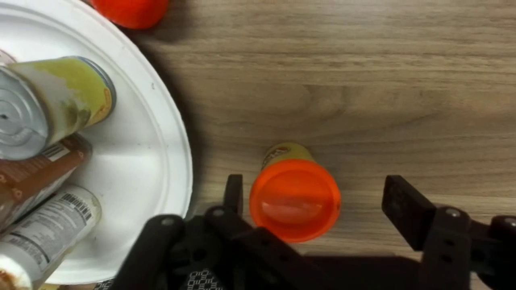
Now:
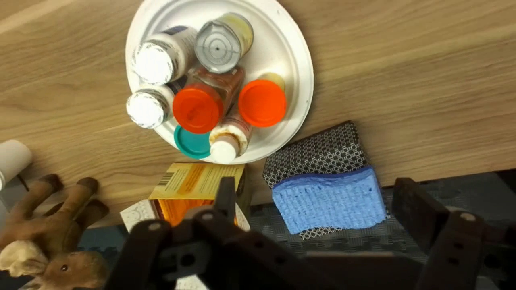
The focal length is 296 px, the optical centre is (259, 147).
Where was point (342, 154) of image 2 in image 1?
out of view
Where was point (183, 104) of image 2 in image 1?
out of view
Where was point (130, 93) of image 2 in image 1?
out of view
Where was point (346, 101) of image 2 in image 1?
hidden
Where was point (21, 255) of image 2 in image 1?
out of view
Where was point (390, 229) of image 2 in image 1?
out of view
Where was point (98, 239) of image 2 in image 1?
out of view
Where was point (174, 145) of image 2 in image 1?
out of view
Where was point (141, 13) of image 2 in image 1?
out of view
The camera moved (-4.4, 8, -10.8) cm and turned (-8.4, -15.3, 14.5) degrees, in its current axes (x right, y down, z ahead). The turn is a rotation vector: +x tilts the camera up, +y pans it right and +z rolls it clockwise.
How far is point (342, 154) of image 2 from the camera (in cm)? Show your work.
Match in image 1: out of view, so can't triangulate
Depth ≈ 31.3 cm
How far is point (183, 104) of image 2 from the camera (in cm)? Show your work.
Match in image 1: out of view, so can't triangulate
Depth ≈ 25.8 cm
